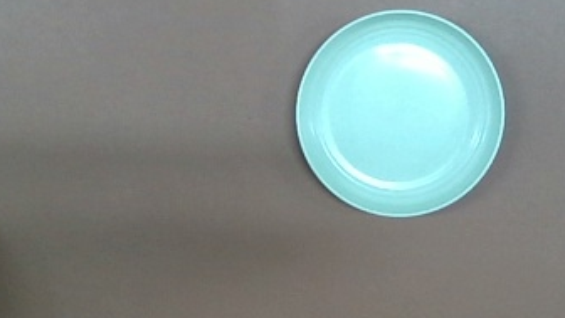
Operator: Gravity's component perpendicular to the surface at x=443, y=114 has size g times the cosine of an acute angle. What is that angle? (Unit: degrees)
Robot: 3
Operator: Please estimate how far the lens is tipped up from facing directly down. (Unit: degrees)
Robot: 12
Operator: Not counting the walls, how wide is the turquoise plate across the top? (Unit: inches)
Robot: 7.3
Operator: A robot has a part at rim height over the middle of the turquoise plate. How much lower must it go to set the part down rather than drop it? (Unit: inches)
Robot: 0.5
